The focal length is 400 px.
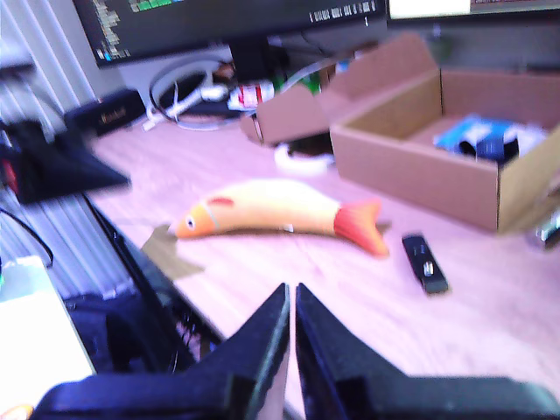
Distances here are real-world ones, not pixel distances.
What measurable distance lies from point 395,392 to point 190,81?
996 millimetres

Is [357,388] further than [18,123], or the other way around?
[18,123]

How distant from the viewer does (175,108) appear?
88.5 centimetres

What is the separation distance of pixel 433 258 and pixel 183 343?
36.55 inches

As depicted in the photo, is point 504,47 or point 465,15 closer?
point 465,15

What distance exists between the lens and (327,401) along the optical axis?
0.080 metres

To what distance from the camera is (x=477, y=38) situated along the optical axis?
0.677 m

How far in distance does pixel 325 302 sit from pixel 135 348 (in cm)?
79.9

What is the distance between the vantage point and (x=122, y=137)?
2.913 ft

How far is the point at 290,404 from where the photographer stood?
268mm

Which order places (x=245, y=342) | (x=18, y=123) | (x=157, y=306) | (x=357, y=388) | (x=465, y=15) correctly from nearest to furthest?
1. (x=357, y=388)
2. (x=245, y=342)
3. (x=18, y=123)
4. (x=465, y=15)
5. (x=157, y=306)

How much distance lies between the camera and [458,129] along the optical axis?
52.0 cm

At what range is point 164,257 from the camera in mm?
449

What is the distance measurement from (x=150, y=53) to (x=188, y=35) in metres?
0.112

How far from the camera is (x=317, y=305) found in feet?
0.367

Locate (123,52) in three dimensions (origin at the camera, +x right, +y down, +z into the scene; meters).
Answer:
(-0.356, -0.348, 0.884)

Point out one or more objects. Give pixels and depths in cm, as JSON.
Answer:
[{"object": "cardboard box", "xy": [411, 175], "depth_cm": 39.5}, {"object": "fish toy", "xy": [262, 210], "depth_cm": 41.8}]

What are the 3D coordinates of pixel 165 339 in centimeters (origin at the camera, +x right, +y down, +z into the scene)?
(-31.4, 34.2, 105.1)
